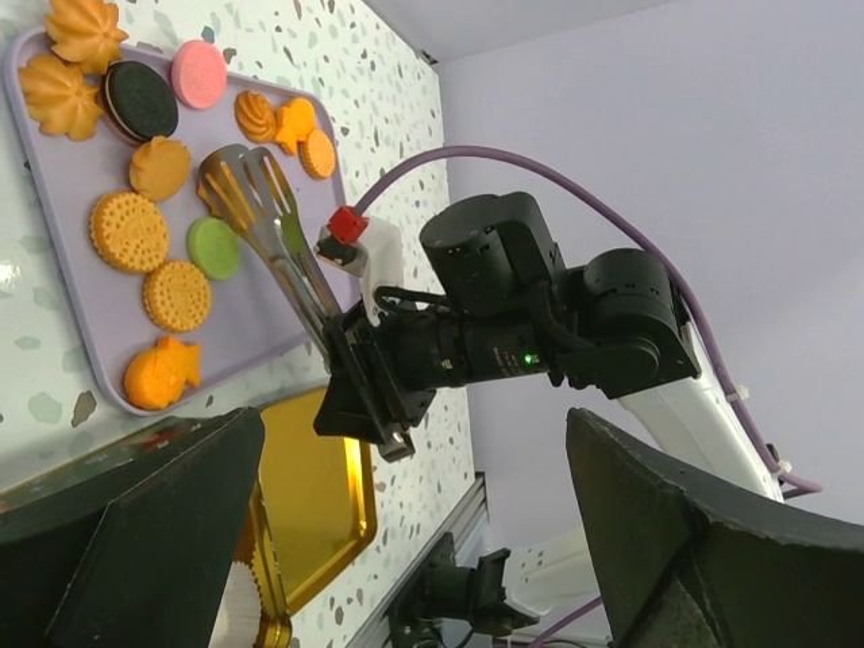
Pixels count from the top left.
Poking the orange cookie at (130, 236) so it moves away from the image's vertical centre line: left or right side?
right
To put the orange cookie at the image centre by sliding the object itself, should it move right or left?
right
